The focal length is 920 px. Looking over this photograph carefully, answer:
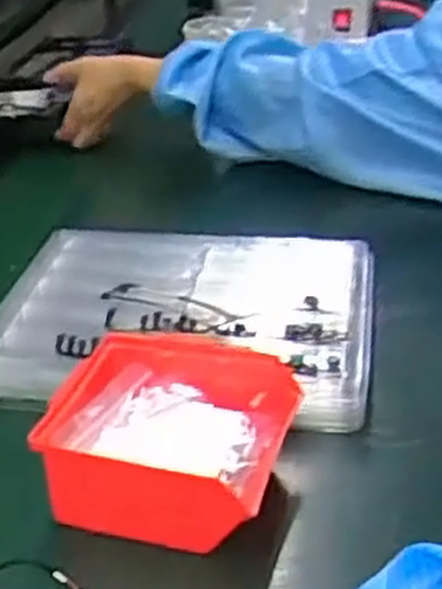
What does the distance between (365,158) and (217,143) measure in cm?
15.6

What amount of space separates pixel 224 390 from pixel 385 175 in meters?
0.38

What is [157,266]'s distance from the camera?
765 mm

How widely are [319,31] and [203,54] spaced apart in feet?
1.58

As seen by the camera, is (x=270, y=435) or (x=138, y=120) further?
(x=138, y=120)

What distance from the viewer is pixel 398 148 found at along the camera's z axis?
2.856 ft

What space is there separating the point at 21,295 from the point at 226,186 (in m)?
0.33

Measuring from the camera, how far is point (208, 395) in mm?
585

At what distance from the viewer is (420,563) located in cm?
40.7

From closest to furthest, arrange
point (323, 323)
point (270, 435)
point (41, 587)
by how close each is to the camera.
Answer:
point (41, 587)
point (270, 435)
point (323, 323)

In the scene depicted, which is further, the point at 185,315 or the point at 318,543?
the point at 185,315

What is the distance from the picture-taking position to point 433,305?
2.990 ft

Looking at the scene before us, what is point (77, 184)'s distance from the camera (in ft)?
3.58

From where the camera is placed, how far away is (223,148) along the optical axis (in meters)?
0.97

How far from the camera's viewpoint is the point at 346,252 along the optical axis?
768 millimetres

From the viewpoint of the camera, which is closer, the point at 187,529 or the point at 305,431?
the point at 187,529

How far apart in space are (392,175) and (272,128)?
129mm

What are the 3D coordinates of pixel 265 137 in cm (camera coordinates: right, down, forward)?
(4.2, -15.4, 94.7)

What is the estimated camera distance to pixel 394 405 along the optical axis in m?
0.91

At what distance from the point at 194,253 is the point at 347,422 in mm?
234

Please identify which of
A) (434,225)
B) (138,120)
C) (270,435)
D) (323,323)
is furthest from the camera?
(138,120)

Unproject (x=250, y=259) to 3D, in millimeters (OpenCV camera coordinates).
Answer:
(23, -28, 780)

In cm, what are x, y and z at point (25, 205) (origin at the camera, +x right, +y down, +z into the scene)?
(-23.5, -10.7, 110.2)
